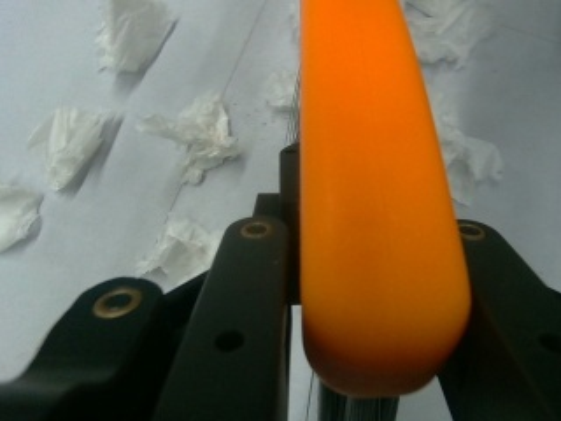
For this photo, is the spot at pixel [163, 174] or the spot at pixel [477, 276] closer to the camera? spot at pixel [477, 276]
Tell me the distance between the spot at pixel [56, 255] and the spot at pixel [477, 276]. Report lengths in mm. Leave out the unit. 188
Next: the spot at pixel [156, 49] or the spot at pixel [281, 341], which is closer to the camera? spot at pixel [281, 341]
Is the spot at pixel [56, 255] nearer to the camera than the spot at pixel [183, 362], or the other way round? spot at pixel [183, 362]
What's the camera depth reading for the spot at pixel [165, 309]? Report lengths in mm. Leave out the unit. 69
How far apart are the spot at pixel [281, 341] and the spot at pixel [163, 174] in real space, point to point? Report lengths in mm. Leave out the unit. 157
